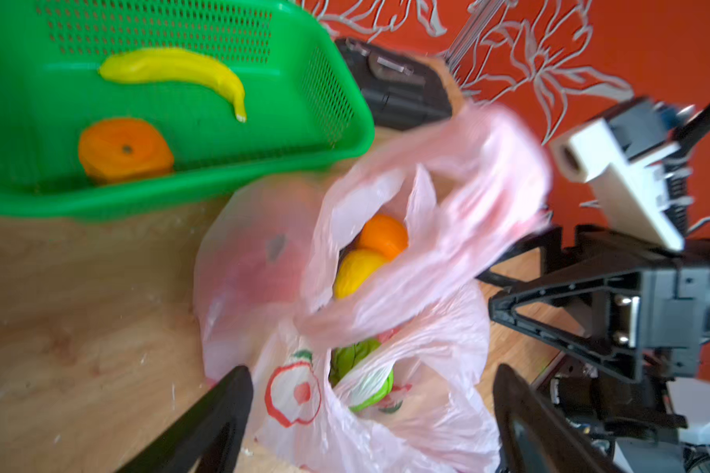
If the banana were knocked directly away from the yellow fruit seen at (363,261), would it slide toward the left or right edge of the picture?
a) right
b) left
b)
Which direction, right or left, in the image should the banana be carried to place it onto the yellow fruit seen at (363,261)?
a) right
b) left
a)
